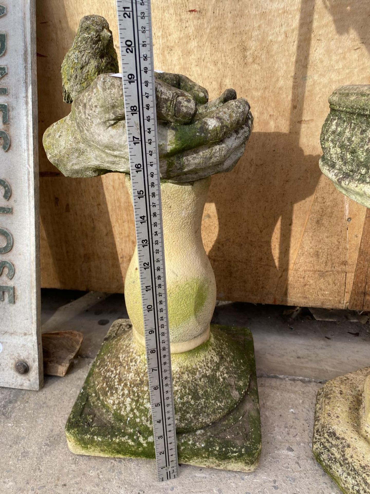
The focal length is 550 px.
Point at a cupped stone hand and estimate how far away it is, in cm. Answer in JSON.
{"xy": [177, 130], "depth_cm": 50.4}
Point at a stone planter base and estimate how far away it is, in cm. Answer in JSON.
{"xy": [193, 444], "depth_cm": 59.3}
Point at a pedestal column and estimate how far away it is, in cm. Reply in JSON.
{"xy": [179, 268], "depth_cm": 60.2}
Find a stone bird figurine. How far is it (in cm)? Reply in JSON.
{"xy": [88, 56], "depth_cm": 53.2}
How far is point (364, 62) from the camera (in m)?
0.68
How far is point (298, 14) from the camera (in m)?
0.67
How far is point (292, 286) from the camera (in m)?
0.83
